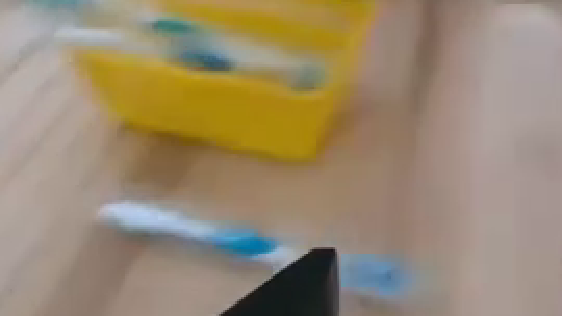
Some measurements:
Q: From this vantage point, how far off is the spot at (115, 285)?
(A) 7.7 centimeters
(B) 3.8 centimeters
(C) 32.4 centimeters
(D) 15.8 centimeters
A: C
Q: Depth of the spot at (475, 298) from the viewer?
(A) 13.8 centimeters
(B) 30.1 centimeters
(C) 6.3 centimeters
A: B
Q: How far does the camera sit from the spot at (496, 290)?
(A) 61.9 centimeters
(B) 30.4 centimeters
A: B
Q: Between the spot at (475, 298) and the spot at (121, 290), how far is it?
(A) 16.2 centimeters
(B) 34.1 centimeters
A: A
